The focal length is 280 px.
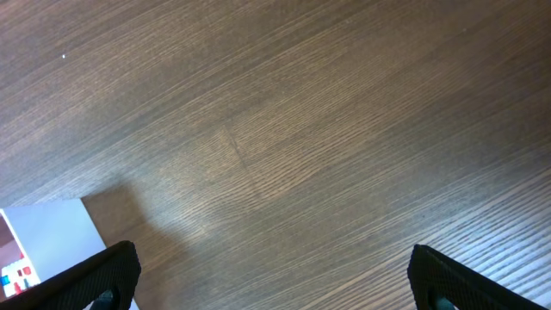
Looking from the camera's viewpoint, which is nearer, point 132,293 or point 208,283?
point 132,293

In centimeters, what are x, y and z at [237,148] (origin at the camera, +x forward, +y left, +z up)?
(32.2, 4.1, 0.6)

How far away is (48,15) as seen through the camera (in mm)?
346

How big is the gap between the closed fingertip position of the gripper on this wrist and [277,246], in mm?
229

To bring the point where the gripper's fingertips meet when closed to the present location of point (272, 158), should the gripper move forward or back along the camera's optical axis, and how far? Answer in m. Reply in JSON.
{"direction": "forward", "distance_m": 0.224}

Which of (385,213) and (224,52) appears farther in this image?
(224,52)

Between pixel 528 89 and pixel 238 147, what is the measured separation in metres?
0.329

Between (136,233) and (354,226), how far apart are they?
25.0 centimetres

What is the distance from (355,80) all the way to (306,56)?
6.3 centimetres

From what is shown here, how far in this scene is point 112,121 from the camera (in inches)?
13.11

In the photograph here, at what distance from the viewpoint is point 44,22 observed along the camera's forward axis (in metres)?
0.346

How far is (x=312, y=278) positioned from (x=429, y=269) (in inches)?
9.76

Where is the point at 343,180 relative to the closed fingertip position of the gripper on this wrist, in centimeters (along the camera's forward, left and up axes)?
(21.8, -8.0, 0.5)

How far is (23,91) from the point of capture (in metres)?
0.342

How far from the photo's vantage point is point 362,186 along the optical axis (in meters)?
0.311

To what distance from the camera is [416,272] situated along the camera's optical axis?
9.1 centimetres

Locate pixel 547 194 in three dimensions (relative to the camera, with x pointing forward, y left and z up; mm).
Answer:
(299, -297, -43)

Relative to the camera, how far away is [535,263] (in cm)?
29.6

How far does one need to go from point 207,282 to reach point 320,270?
0.422ft

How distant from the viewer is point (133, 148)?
329mm

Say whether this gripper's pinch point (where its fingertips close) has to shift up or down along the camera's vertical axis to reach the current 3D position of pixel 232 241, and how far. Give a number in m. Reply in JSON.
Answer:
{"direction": "down", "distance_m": 0.064}

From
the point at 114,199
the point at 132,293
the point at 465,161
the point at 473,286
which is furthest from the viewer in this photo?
the point at 114,199

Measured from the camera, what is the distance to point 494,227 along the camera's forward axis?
0.300 metres

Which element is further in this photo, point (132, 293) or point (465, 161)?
point (465, 161)

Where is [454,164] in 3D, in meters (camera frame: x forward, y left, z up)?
(0.306, -0.200, -0.012)

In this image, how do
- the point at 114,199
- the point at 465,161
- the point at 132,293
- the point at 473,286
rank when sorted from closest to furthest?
the point at 473,286 < the point at 132,293 < the point at 465,161 < the point at 114,199

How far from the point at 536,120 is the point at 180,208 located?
409mm
